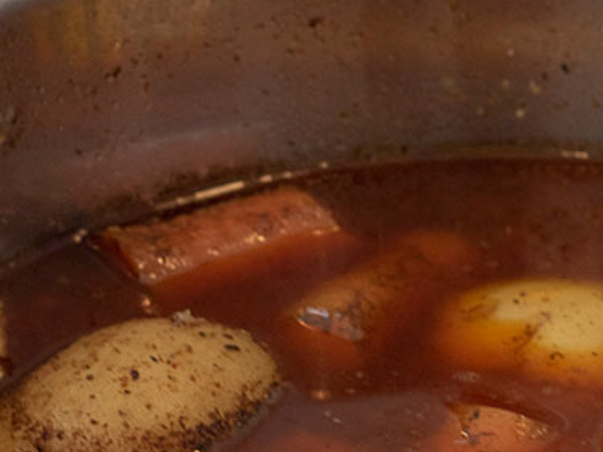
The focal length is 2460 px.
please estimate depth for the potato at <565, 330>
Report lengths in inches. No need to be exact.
The estimated depth of the potato at <565, 330> from the camera is 21 inches.
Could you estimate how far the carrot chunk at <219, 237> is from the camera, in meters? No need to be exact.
The carrot chunk at <219, 237> is at a depth of 0.56 meters.
